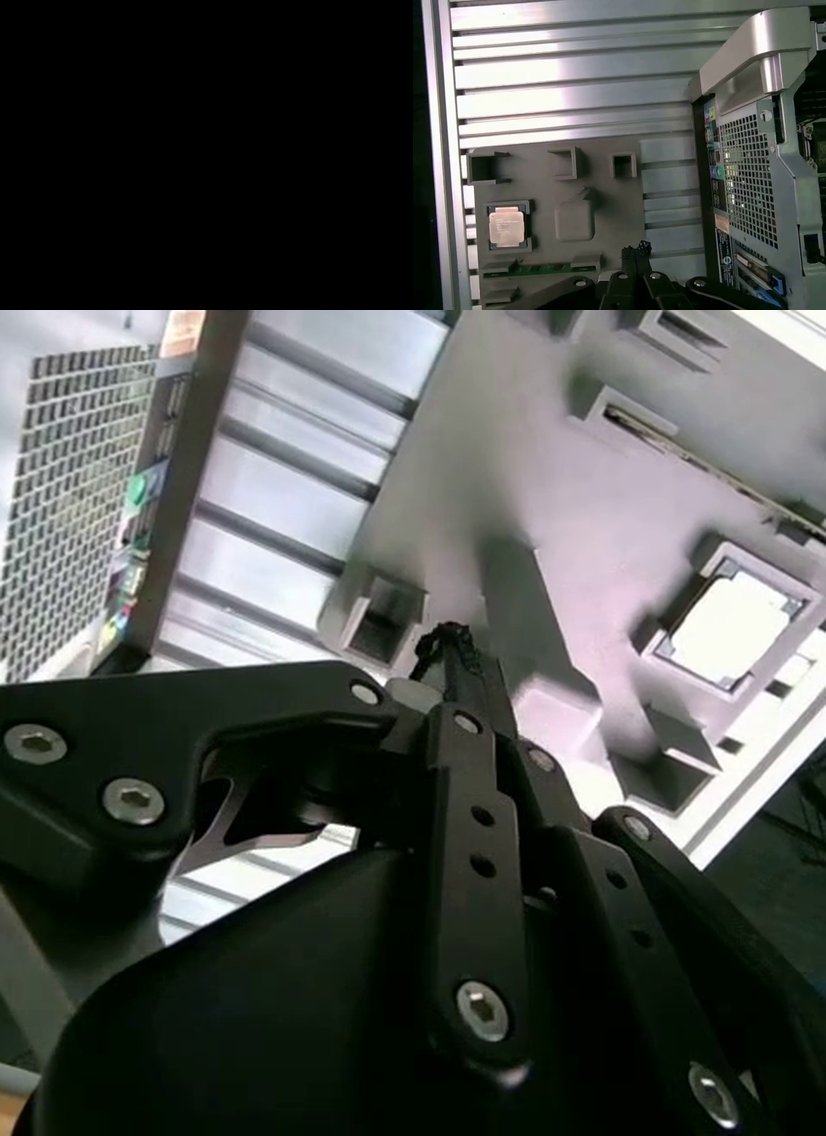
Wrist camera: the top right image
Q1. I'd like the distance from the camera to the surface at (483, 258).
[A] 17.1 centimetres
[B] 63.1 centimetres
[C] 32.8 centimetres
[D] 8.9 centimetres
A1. C

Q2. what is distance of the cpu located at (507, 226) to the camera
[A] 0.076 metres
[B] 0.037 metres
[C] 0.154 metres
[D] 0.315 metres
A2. D

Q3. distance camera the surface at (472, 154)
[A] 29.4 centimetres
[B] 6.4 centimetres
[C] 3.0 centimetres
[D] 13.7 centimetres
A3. A

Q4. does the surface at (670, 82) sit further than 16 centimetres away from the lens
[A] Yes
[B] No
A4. A

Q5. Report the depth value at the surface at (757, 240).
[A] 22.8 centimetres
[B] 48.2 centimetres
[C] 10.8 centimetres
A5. A

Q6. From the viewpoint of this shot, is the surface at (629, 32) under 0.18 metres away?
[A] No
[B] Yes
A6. A

